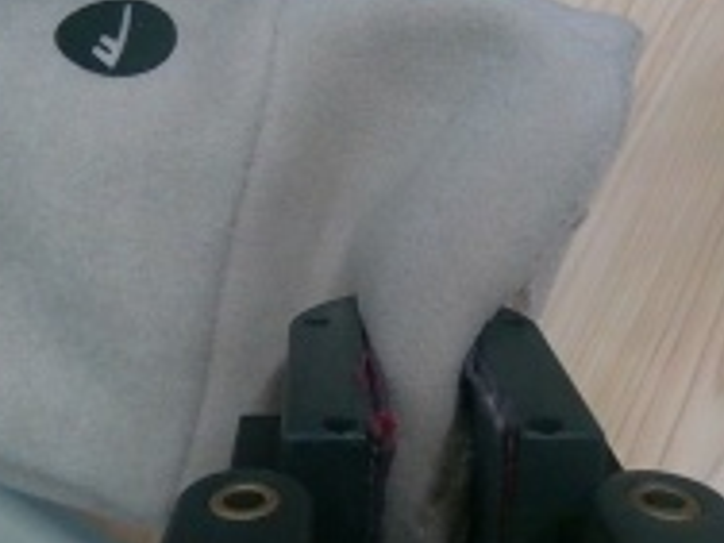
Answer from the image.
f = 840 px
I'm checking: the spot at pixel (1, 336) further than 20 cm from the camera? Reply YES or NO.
NO
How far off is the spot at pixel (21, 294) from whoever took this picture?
15.9 cm
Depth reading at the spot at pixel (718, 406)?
21.7 cm
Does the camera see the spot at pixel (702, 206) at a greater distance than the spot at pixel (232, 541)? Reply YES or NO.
YES
